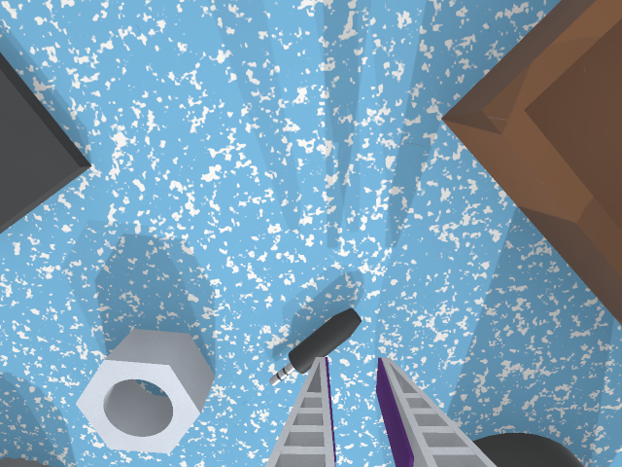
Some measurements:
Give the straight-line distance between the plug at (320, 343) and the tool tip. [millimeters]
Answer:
18 mm
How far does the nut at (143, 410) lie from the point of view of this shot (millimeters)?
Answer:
134 mm
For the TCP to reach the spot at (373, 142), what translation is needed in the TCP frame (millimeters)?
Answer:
8 mm to the right; 76 mm up; 23 mm forward
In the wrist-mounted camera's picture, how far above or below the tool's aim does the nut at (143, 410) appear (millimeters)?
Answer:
27 mm down
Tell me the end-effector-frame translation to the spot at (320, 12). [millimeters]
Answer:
11 mm to the left; 116 mm up; 23 mm forward
